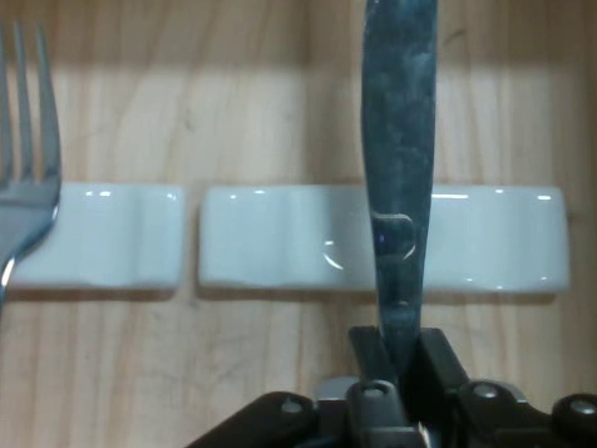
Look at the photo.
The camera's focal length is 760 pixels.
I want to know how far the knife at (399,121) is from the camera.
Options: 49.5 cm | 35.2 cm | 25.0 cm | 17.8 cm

17.8 cm

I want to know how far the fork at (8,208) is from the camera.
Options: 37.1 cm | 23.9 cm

23.9 cm

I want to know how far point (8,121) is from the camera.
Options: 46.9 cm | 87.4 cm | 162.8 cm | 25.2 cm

25.2 cm

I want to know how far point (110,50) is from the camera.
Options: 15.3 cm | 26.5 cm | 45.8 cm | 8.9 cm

26.5 cm

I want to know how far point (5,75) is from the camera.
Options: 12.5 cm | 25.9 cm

25.9 cm

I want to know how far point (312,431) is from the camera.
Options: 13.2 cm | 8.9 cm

13.2 cm

